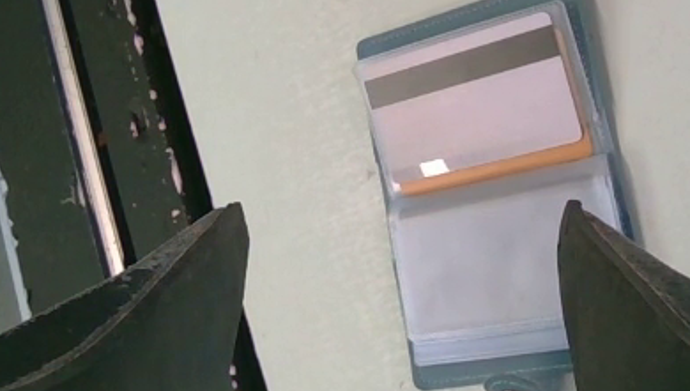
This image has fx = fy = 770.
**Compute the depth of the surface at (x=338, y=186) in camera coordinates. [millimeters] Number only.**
361

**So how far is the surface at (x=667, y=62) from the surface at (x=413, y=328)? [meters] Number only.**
0.152

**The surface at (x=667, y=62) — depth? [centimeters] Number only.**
29.1

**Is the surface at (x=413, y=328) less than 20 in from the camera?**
Yes

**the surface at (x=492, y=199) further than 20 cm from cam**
Yes

